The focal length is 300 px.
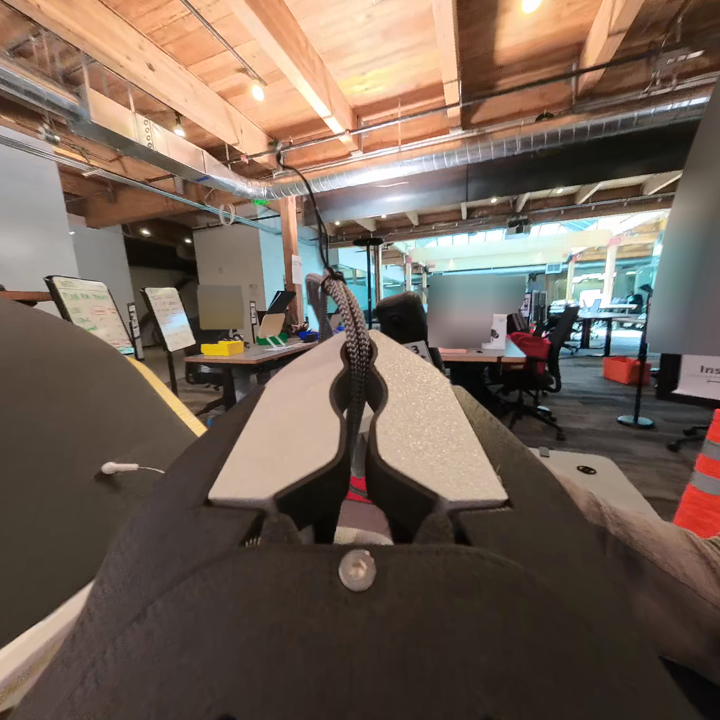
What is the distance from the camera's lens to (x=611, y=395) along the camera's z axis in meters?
3.371

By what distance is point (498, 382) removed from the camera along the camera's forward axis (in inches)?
101.09

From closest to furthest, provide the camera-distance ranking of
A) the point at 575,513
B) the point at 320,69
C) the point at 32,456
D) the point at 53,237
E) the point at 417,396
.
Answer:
1. the point at 575,513
2. the point at 417,396
3. the point at 32,456
4. the point at 320,69
5. the point at 53,237

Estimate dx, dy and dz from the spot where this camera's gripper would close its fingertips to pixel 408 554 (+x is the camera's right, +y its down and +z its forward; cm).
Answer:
(0.8, 4.4, -9.2)

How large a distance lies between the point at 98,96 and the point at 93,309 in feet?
8.377

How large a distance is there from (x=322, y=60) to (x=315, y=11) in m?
0.505

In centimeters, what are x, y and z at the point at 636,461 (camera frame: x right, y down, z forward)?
(185.7, 68.0, 203.1)

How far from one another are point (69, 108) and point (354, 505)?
3.650 metres

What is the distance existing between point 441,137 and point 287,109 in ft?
6.216

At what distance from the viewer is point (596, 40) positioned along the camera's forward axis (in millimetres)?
2606

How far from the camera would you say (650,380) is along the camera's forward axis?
3.828 m

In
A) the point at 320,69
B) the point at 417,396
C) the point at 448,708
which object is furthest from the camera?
the point at 320,69

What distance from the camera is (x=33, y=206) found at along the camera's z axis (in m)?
3.341

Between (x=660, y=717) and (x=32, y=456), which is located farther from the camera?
(x=32, y=456)

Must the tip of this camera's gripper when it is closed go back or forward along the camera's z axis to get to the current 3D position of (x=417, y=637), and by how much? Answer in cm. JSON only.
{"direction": "back", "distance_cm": 10.0}

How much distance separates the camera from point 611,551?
0.964 ft

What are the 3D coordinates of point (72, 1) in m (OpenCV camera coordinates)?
(-2.014, -2.516, 2.119)

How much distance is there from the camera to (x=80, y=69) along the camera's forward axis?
2.750m

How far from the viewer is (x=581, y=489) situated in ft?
1.078

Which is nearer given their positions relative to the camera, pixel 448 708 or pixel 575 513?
pixel 448 708

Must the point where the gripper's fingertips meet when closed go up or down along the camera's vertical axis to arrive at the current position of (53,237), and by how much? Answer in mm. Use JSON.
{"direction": "up", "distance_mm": 1411}

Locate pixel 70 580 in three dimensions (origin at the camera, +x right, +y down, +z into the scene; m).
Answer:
(-0.199, 0.151, 0.207)

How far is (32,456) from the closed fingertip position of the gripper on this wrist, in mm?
298

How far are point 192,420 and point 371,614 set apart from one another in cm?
39.7

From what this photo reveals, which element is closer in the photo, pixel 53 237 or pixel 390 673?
pixel 390 673

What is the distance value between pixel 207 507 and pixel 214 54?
4201mm

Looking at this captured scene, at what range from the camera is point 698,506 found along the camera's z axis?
105.1cm
